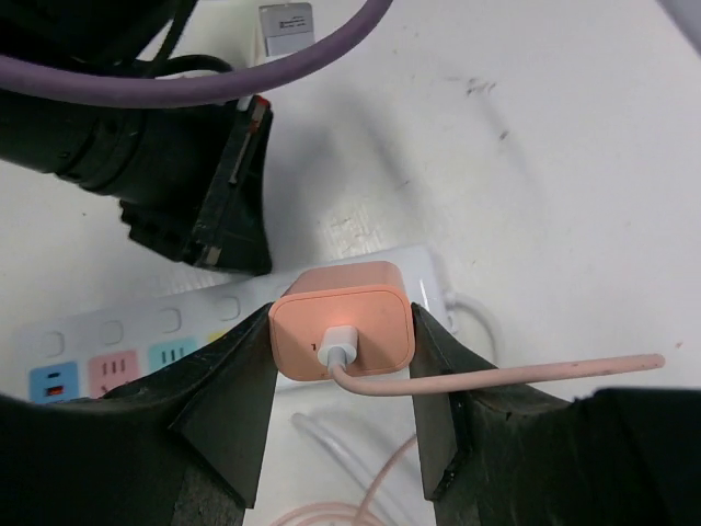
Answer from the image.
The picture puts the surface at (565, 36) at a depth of 0.359 m.
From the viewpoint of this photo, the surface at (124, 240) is 0.343 m away.
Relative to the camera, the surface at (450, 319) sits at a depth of 0.308 m.
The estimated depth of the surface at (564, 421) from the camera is 0.040 m.
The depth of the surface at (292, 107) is 0.361 m.
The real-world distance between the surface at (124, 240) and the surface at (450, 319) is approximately 0.263 m.
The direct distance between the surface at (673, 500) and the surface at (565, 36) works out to 0.418 m.
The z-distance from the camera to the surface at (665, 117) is 0.337 m.
